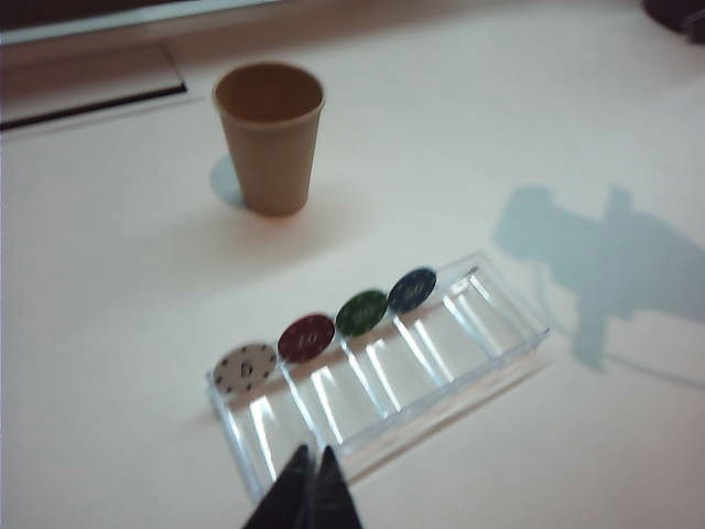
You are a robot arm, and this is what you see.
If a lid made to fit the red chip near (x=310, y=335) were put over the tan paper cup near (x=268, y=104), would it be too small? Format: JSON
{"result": "yes"}

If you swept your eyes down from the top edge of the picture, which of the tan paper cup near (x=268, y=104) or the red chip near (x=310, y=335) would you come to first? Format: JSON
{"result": "the tan paper cup"}

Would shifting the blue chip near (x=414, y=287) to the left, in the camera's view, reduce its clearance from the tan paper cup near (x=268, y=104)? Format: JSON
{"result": "yes"}

